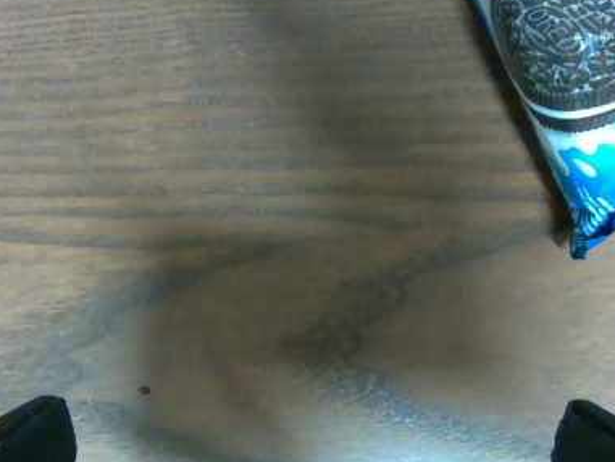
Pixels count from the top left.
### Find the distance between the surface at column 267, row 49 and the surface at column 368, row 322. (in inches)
Around 3.7 inches.

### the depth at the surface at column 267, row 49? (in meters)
About 0.175 meters.

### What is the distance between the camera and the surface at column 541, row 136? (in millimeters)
I'd say 146 millimeters.

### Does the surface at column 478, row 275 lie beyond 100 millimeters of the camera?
Yes.

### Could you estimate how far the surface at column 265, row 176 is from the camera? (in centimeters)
Roughly 16.8 centimeters.

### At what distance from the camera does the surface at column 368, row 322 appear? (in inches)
The depth is 6.3 inches.

